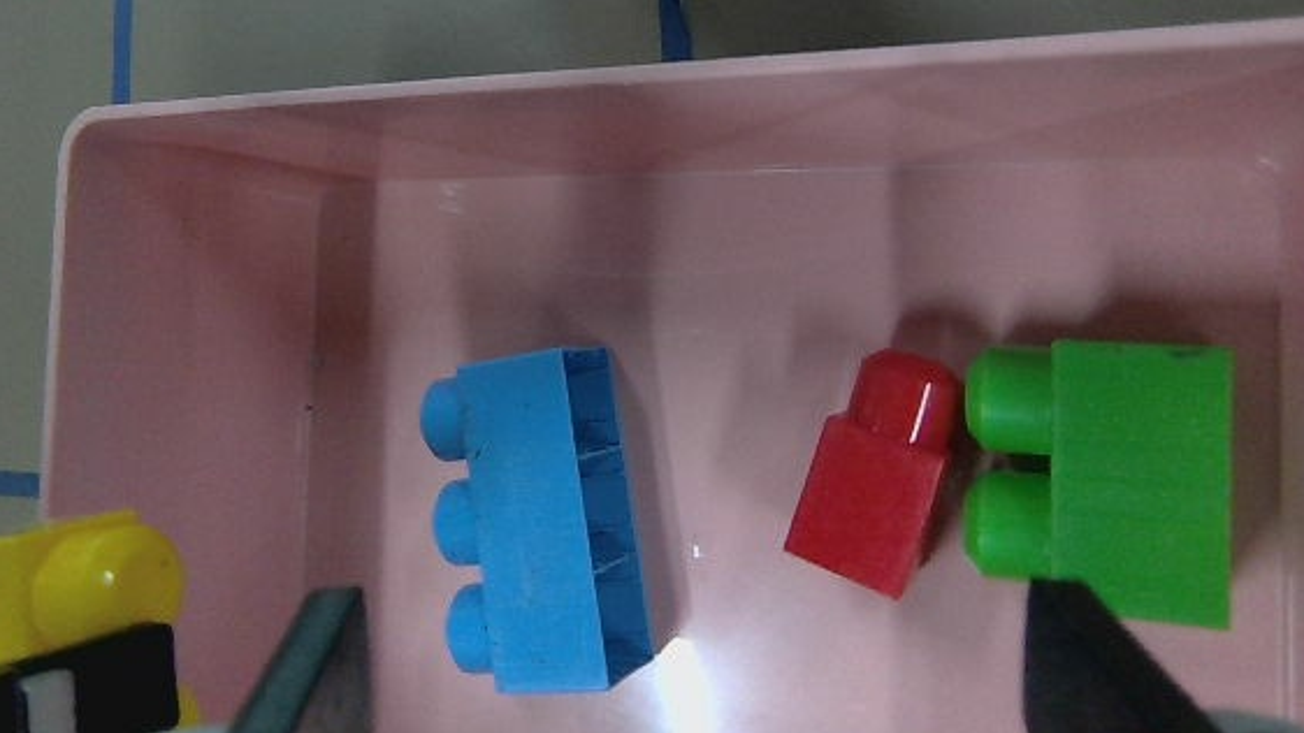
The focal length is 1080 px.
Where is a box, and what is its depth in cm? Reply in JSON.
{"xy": [277, 263], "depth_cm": 37.0}
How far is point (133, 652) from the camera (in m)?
0.23
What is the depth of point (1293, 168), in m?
0.26
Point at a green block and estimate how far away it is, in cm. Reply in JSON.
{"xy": [1128, 421], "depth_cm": 24.9}
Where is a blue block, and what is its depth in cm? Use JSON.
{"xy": [551, 622], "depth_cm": 30.3}
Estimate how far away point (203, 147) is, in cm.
32.5
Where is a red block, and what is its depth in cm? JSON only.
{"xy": [861, 525], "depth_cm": 27.8}
